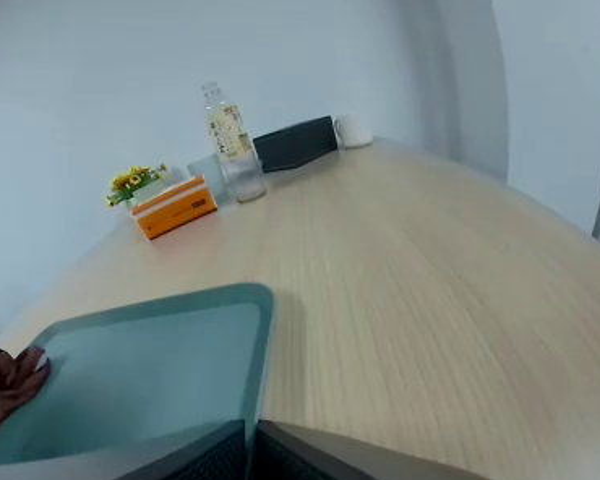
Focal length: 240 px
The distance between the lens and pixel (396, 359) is 11.7 centimeters.
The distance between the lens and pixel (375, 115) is 81.1 centimeters.
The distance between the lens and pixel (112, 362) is 14.1 centimeters.
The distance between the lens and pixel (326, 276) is 19.7 centimeters.
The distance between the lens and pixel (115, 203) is 71.5 centimeters.
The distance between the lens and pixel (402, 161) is 46.7 centimeters.
